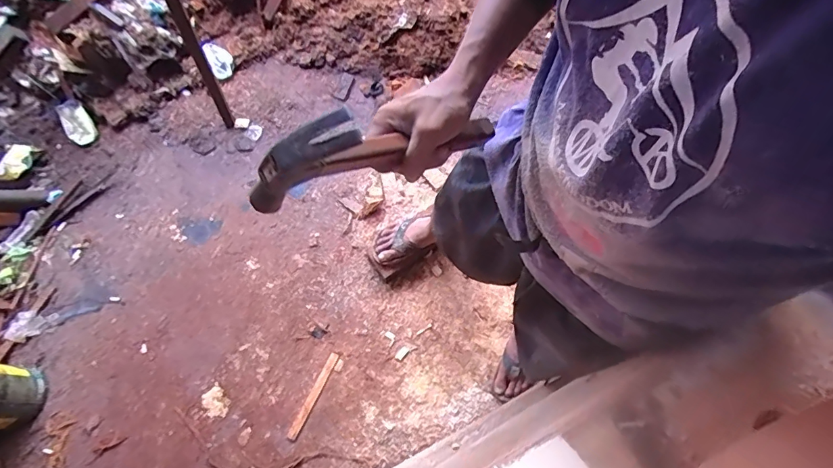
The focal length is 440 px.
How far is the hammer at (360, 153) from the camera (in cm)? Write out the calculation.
Opposite edges: (248, 195), (487, 118)
Real span across the view ~ 24.6 cm
Span in the image = sqrt((487 - 248)**2 + (195 - 118)**2) = 251 px
Distance = focal length * real span / span in the image = 440 * 24.6 / 251 = 43.1 cm
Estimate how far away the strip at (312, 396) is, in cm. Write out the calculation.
Opposite edges: (335, 353), (289, 440)
Real span across the view ~ 27.1 cm
Span in the image = sqrt((335 - 289)**2 + (440 - 353)**2) = 98 px
Distance = focal length * real span / span in the image = 440 * 27.1 / 98 = 121.7 cm
